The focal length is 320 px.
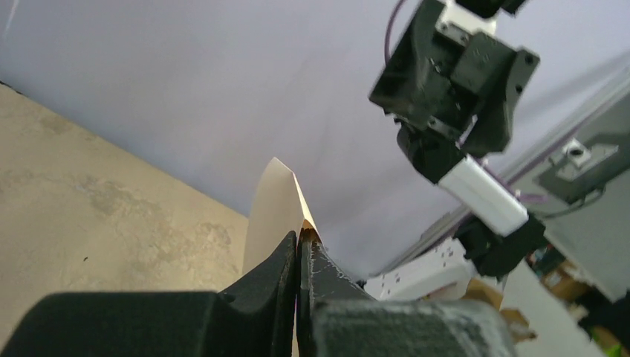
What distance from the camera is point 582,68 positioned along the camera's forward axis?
0.693 metres

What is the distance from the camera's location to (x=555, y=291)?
2.345 m

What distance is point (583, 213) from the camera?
267.0 centimetres

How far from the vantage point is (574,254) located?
2557 mm

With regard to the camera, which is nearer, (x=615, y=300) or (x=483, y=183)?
(x=483, y=183)

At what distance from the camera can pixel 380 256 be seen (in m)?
0.960

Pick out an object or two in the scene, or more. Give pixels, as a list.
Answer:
- letter [271,204]

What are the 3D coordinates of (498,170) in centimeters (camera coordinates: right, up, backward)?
(46.5, 2.8, -82.5)

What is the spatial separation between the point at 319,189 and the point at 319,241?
0.685 m

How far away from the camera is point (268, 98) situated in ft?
2.230

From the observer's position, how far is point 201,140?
0.716 meters

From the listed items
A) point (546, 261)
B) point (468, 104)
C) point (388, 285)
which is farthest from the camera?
point (546, 261)

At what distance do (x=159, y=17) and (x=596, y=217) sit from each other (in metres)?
3.312

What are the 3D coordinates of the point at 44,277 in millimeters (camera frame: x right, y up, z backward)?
(-353, -124, -406)

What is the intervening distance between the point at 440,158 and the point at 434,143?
28 mm

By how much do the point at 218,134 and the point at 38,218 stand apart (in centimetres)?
35.0

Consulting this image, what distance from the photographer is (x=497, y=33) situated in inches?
25.14

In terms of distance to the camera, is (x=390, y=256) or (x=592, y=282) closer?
(x=390, y=256)
